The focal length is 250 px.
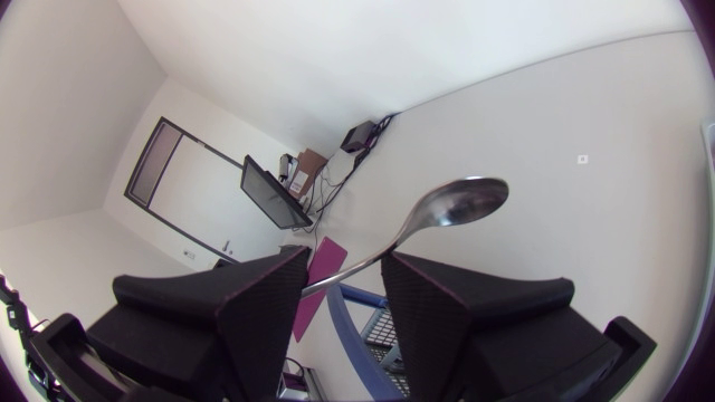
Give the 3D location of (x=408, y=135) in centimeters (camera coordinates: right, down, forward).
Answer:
(20.0, -17.3, 80.7)

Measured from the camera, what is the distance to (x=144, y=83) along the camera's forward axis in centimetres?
198.1

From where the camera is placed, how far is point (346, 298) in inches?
11.46

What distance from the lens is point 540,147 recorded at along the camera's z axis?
332 millimetres

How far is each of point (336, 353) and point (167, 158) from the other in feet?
9.416

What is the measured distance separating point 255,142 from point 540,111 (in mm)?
2744

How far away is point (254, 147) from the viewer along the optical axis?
2694 mm

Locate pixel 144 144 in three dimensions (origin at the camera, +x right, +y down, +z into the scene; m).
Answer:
(-2.391, -0.516, 2.265)

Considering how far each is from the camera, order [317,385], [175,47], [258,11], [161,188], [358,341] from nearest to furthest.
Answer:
[358,341] → [317,385] → [258,11] → [175,47] → [161,188]

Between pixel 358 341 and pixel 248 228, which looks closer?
pixel 358 341

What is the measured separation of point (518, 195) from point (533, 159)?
0.232 ft

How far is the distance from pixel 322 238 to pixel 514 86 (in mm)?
848

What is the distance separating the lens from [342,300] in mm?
239

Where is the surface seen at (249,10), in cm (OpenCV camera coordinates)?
(-36.9, -67.3, 73.7)

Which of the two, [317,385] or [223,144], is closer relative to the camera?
[317,385]

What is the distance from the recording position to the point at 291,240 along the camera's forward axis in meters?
1.431

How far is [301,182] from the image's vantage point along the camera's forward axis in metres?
2.363

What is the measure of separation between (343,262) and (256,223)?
223.9 cm

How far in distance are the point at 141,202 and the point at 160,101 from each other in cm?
122.9

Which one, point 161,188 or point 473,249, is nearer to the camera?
point 473,249

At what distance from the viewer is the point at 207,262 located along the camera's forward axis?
2540mm

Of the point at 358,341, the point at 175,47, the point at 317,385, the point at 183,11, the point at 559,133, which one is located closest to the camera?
the point at 358,341

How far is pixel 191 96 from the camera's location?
7.967ft
